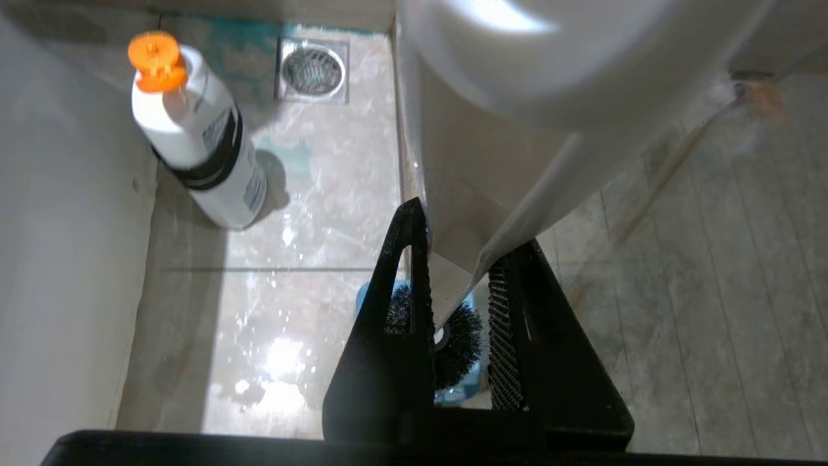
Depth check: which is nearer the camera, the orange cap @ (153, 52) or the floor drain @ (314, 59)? The orange cap.
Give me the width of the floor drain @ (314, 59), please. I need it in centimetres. Around 9.2cm across.
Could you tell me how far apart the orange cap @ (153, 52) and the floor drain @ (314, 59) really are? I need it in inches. About 13.8in apart.
